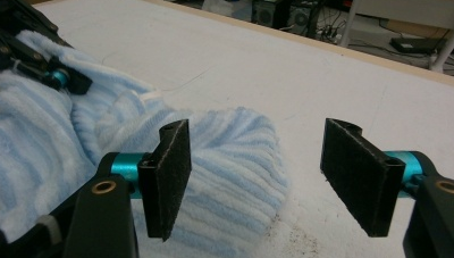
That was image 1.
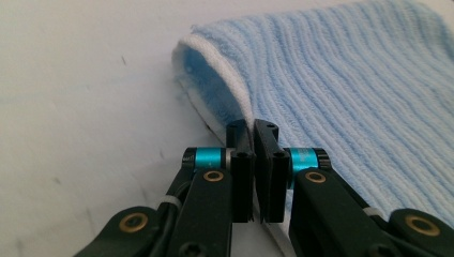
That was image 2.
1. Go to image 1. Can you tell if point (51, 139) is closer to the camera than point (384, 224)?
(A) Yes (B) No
(B)
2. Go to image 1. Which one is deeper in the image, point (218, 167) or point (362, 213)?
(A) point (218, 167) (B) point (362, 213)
(A)
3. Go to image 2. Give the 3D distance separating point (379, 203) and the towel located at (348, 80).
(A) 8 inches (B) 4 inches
(B)
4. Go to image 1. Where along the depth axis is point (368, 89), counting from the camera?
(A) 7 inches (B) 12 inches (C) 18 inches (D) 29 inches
(B)
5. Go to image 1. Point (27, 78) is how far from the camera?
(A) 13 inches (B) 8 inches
(B)
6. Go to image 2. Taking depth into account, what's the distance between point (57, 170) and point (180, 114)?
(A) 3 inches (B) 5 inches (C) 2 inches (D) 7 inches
(C)
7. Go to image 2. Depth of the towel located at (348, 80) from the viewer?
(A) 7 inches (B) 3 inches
(A)
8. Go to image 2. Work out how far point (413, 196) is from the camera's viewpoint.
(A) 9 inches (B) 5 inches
(B)
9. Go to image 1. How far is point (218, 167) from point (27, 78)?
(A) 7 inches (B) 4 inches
(A)
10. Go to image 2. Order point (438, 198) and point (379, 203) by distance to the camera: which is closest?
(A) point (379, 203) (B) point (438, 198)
(A)
